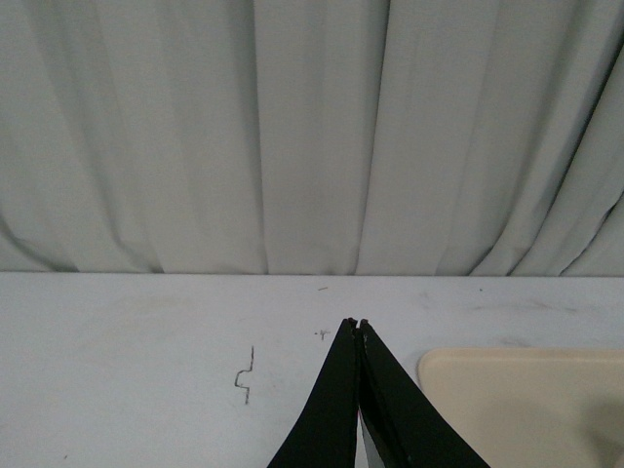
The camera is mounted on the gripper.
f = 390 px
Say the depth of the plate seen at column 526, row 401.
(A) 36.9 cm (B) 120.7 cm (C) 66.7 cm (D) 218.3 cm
A
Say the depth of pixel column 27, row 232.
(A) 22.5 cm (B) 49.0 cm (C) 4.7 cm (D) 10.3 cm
B
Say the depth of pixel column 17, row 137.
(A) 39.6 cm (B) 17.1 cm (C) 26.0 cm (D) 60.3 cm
A
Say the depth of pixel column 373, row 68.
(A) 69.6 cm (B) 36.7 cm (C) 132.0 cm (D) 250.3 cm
B
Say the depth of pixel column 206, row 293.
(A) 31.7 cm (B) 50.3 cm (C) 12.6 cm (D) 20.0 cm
B
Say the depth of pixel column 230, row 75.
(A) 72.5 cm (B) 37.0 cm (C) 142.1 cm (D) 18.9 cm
B
